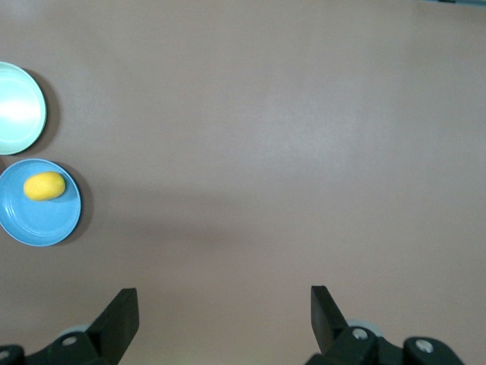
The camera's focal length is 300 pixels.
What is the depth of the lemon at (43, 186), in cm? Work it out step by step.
Physical span: about 5.7 cm
Edges: (41, 172), (46, 199)
Span in pixels = sqrt((46 - 41)^2 + (199 - 172)^2) = 27 px
Distance = focal length * physical span / span in pixels = 300 * 5.7 / 27 = 63.3 cm
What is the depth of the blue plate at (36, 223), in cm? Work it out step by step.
Physical span: about 19.7 cm
Edges: (40, 159), (40, 245)
Span in pixels = 245 - 159 = 86 px
Distance = focal length * physical span / span in pixels = 300 * 19.7 / 86 = 68.7 cm
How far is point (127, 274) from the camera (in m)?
0.687
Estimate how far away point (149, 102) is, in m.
0.650
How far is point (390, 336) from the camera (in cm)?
67.1
